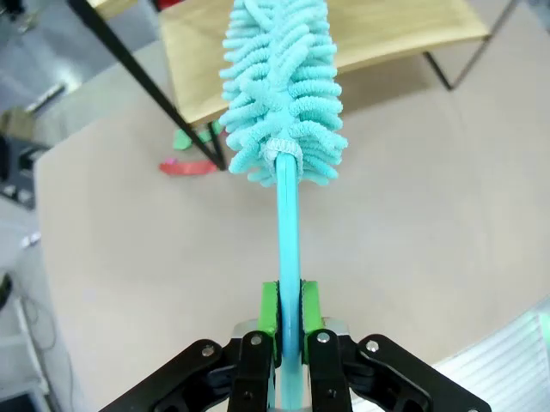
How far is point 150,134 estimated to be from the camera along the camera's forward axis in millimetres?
492

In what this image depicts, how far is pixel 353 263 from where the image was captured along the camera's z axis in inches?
16.66

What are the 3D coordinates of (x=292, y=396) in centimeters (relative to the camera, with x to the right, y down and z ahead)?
(0.6, 8.3, 12.4)

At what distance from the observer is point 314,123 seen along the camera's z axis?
0.143m

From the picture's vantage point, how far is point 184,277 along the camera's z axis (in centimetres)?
44.4

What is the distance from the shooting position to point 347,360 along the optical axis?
9.8cm

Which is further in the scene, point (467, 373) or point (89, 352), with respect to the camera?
point (467, 373)

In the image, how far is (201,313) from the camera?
0.432 metres

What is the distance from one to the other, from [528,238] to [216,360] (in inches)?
20.69

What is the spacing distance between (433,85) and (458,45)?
12.6 cm

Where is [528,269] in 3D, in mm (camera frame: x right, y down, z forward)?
(409, 95, 388)

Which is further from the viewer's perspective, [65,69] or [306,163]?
[65,69]

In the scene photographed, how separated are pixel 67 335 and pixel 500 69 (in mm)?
953

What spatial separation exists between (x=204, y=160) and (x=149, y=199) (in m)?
0.110

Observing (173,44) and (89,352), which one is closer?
(173,44)

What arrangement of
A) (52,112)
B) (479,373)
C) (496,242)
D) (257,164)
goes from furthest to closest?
(52,112), (479,373), (496,242), (257,164)

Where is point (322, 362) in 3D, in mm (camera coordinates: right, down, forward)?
(14, 49, 92)

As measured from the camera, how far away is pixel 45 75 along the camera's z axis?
1.701m

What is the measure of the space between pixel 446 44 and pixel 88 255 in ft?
2.040

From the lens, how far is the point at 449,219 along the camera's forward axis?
41.7 cm

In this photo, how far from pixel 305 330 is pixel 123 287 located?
0.435 metres

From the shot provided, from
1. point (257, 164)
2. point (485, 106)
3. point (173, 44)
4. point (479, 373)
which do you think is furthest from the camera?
point (479, 373)

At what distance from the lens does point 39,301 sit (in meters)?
1.391
